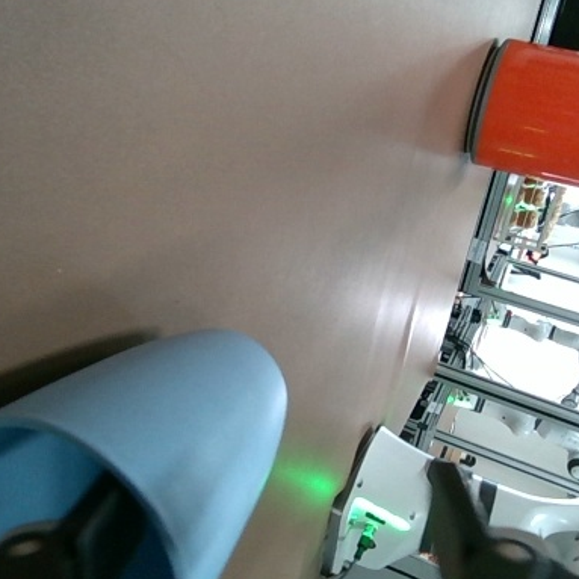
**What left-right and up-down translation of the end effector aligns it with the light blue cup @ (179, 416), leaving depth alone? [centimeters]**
Left by 2.8 cm and up by 2.7 cm

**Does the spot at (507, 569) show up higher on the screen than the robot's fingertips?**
No

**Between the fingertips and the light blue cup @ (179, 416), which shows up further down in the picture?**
The fingertips

